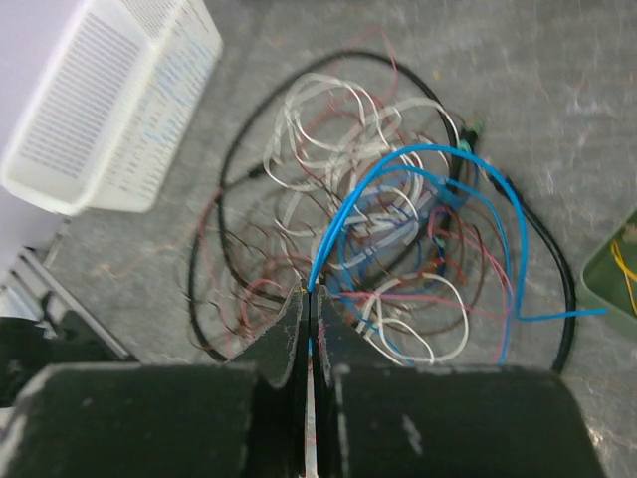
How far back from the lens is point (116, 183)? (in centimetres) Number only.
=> 45.7
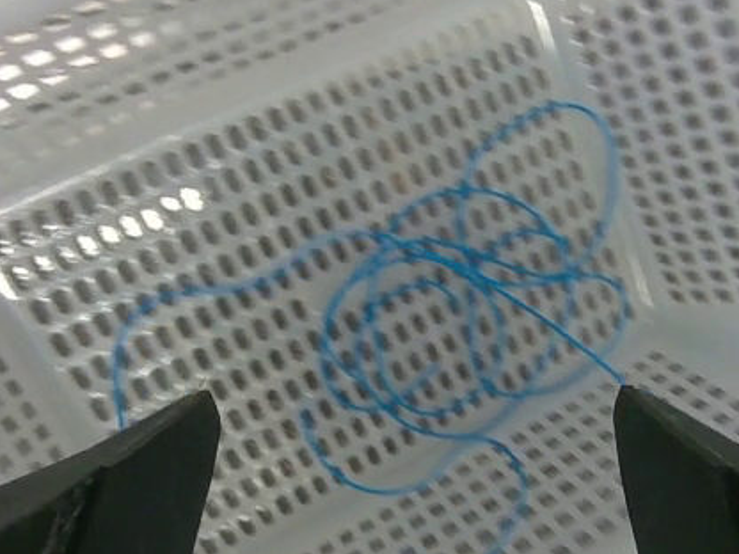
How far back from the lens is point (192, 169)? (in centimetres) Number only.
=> 30.4
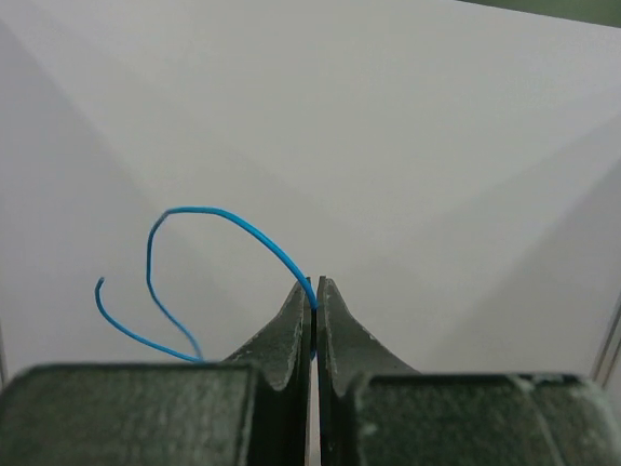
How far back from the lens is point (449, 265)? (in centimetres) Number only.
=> 78.9
